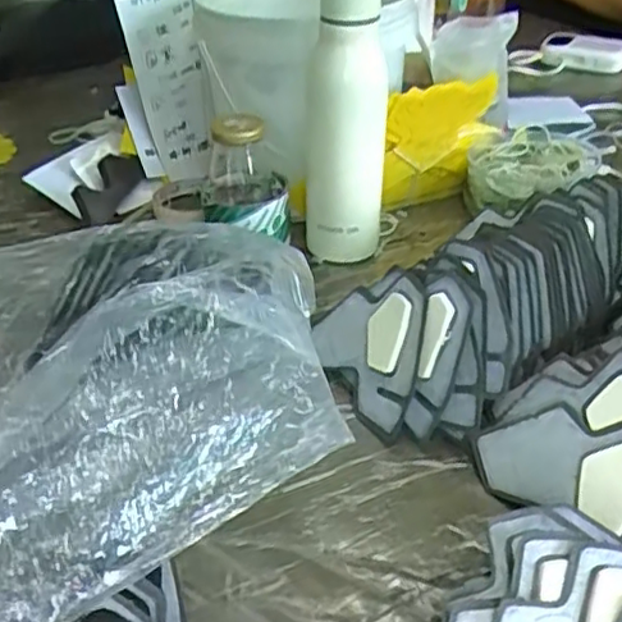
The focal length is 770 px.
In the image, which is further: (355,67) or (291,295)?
(355,67)

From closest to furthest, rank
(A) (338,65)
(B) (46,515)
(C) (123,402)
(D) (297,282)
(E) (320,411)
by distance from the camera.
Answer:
1. (B) (46,515)
2. (C) (123,402)
3. (E) (320,411)
4. (D) (297,282)
5. (A) (338,65)

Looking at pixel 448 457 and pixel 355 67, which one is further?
pixel 355 67

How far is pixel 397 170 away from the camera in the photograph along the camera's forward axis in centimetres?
76.0

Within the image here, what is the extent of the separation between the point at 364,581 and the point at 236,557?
0.241 feet

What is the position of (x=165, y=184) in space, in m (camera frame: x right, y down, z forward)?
(-0.157, -0.136, 0.825)

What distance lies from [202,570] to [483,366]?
215mm

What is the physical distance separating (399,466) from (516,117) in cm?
54.3

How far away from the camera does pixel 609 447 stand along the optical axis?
0.439 metres

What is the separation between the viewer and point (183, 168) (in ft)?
2.720

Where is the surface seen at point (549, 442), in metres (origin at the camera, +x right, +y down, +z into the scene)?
(0.145, 0.080, 0.469)

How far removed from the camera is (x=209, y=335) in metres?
0.401

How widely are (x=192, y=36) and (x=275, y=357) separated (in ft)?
2.017

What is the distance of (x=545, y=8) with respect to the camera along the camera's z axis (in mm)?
1425

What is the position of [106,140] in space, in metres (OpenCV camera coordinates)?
(-0.221, -0.185, 0.826)

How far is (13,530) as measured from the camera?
0.318 m

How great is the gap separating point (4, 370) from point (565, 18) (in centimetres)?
130.1

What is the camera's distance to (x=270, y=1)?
2.802 ft

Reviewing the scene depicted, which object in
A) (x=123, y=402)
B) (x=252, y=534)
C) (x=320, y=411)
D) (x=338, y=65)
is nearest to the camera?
(x=123, y=402)

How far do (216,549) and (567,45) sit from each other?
38.35 inches

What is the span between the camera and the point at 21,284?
602mm

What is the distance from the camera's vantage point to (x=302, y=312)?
1.591ft

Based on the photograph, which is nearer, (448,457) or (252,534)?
(252,534)
